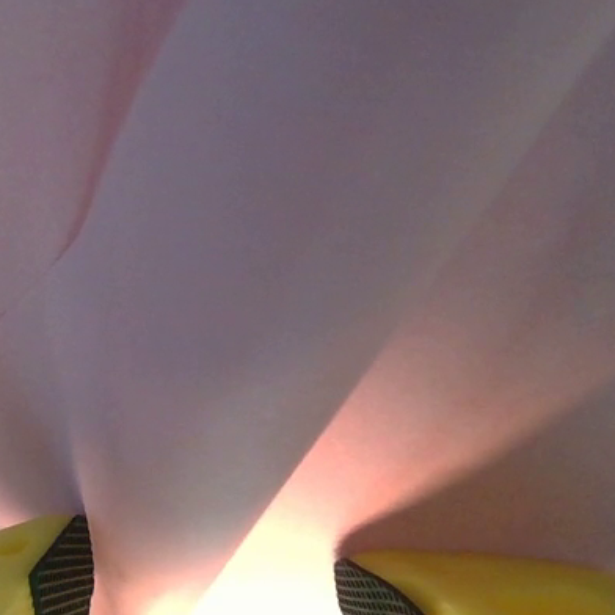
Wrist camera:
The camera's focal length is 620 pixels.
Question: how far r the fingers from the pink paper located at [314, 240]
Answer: It's 52 millimetres.

